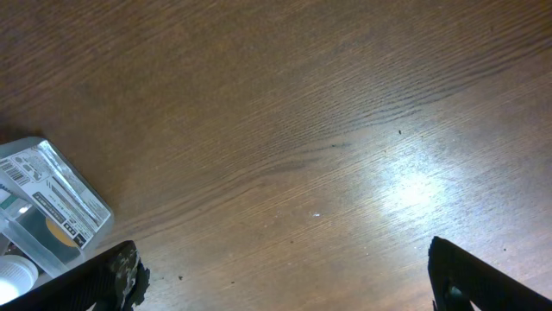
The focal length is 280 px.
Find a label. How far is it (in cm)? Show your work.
Position in the image: (35, 168)
Edge pixels: (20, 152), (98, 231)
Size in pixels = √((98 - 20)² + (231 - 152)²) = 111 px
Real size ≈ 9.0 cm
Distance = focal length × real size / size in pixels = 280 × 9.0 / 111 = 22.7 cm
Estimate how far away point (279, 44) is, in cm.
24.8
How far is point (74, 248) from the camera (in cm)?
22.9
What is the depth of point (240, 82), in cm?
25.8
